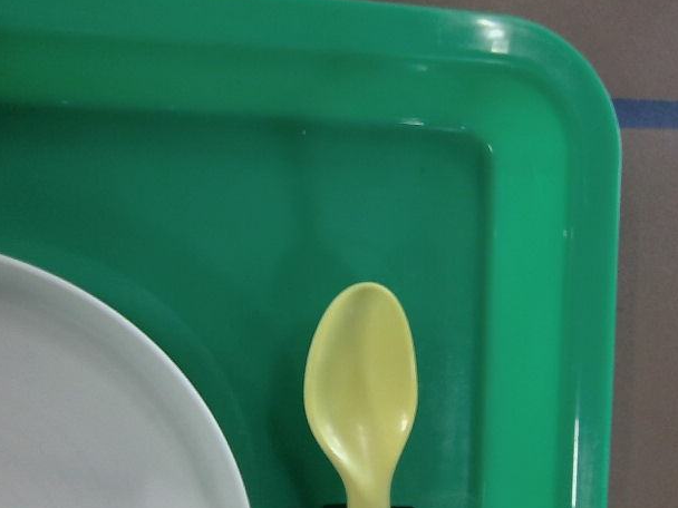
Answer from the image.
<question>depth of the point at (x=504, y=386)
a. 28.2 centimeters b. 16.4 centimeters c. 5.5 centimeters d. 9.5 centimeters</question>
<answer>b. 16.4 centimeters</answer>
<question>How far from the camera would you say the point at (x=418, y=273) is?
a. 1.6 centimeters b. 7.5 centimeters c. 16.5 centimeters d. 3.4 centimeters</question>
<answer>c. 16.5 centimeters</answer>
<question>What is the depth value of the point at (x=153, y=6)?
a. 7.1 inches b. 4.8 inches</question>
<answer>b. 4.8 inches</answer>
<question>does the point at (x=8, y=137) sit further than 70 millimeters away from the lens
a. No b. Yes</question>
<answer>b. Yes</answer>
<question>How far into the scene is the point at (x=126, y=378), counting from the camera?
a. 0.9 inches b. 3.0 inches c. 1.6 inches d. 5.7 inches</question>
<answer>d. 5.7 inches</answer>
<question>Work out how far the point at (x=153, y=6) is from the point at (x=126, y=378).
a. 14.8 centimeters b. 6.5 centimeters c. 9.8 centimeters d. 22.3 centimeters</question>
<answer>c. 9.8 centimeters</answer>
